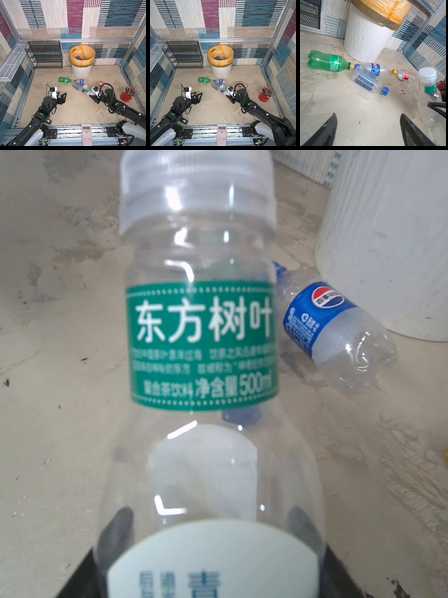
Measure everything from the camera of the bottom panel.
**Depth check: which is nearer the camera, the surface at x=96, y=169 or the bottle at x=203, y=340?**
the bottle at x=203, y=340

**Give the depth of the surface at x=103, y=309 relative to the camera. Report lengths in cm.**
about 30.8 centimetres

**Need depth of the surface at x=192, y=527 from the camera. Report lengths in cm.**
about 6.1 centimetres

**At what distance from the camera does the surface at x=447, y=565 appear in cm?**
about 21.8 centimetres

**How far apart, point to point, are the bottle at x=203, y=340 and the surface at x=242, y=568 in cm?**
about 4.3 centimetres

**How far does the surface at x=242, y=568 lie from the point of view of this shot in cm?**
about 6.1 centimetres

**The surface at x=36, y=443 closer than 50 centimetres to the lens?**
yes

